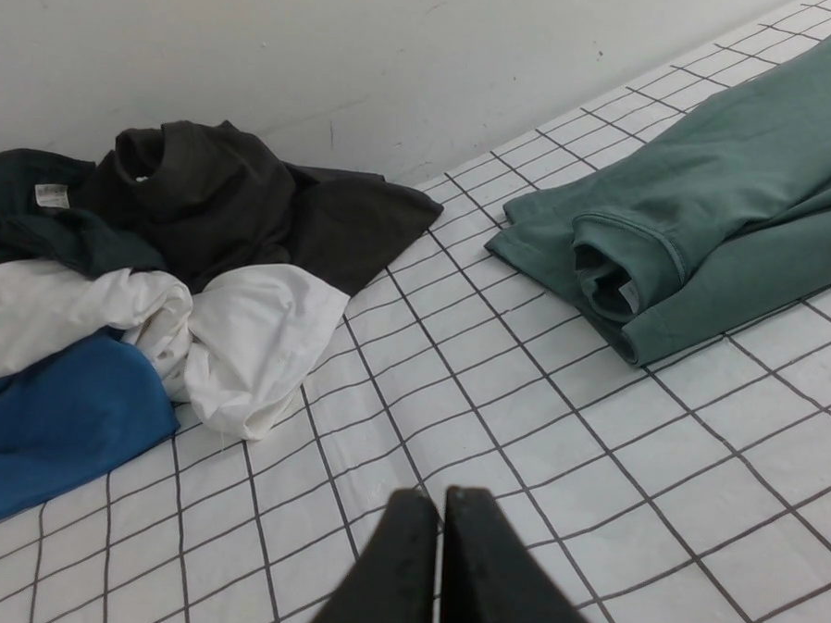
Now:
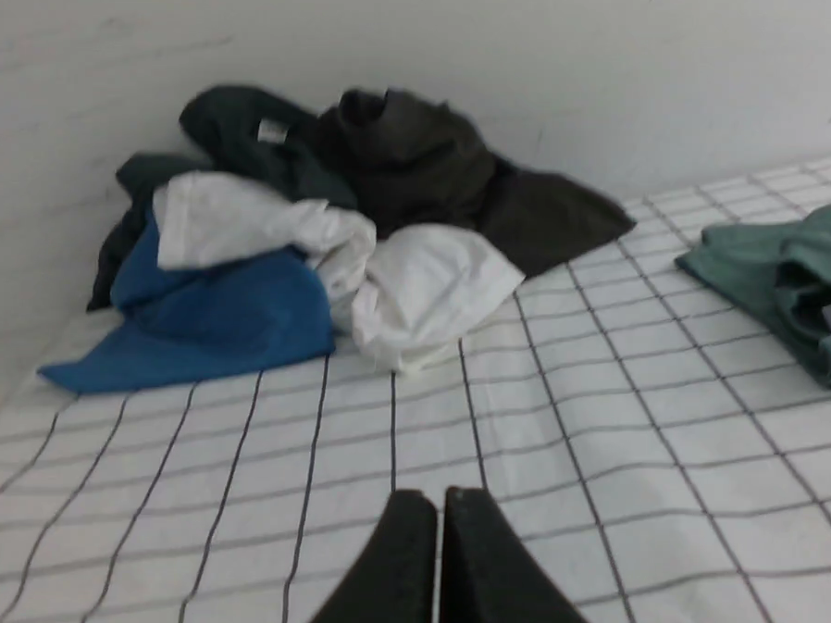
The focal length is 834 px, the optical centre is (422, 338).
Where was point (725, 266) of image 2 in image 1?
[531, 245]
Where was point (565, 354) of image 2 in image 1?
[404, 379]
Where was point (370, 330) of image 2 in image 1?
[210, 403]
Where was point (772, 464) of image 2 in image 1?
[604, 465]
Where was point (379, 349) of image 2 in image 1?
[223, 422]
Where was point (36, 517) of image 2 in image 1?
out of view
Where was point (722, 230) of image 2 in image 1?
[521, 203]
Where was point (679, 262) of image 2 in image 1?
[489, 248]
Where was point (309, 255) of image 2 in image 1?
[125, 331]
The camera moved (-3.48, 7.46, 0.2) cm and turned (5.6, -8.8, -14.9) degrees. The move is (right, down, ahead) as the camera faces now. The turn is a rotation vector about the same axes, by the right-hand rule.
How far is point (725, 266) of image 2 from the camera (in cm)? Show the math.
Same point in image 1: (531, 245)
Lens distortion: small
Corrected for the turn = (531, 245) rotated by (-5.6, 8.8, 14.9) degrees = (673, 373)
Shift in y = 373 − 266 = 107 px
Pixels from centre = 373 − 338 = 35 px
Depth = (focal length × move down − pixels from centre × move ahead) ÷ shift = (834 × 7.46 − 35 × 0.2) ÷ 107 = (6221.64 − 7) ÷ 107 = 6214.64 ÷ 107 = 58.1 cm
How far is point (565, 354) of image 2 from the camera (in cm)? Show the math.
Same point in image 1: (404, 379)
Lens distortion: small
Corrected for the turn = (404, 379) rotated by (-5.6, 8.8, 14.9) degrees = (511, 472)
Shift in y = 472 − 354 = 118 px
Pixels from centre = 472 − 338 = 134 px
Depth = (focal length × move down − pixels from centre × move ahead) ÷ shift = (834 × 7.46 − 134 × 0.2) ÷ 118 = (6221.64 − 26.8) ÷ 118 = 6194.84 ÷ 118 = 52.5 cm
